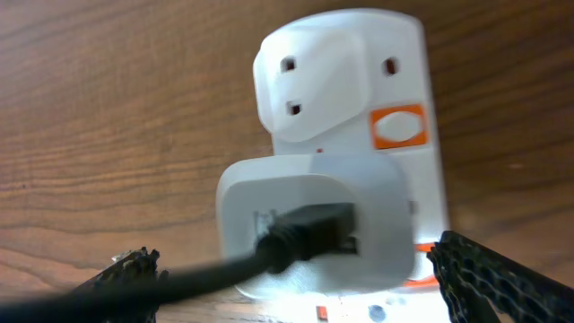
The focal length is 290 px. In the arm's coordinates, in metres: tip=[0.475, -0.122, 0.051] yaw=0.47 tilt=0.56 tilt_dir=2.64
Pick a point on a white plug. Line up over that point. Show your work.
White plug: pixel (270, 185)
Where the gripper would land: (283, 266)
Gap right in the picture ≈ -0.004 m
Gap up in the picture ≈ 0.028 m
Picture right, in the arm's axes = (cos(yaw), sin(yaw)) = (cos(0.47), sin(0.47)) = (0.892, 0.453)
Picture up, in the arm's axes = (-sin(yaw), cos(yaw)) = (-0.453, 0.892)
Move = gap right * picture right + gap up * picture up = -0.004 * (0.892, 0.453) + 0.028 * (-0.453, 0.892) = (-0.016, 0.023) m
New position = tip + move = (0.475, -0.122) + (-0.016, 0.023) = (0.459, -0.099) m
Distance to move = sqrt((-0.016)^2 + 0.023^2) = 0.028 m
Lined up before moving (within 0.02 m)? 0.028 >= 0.02, so no
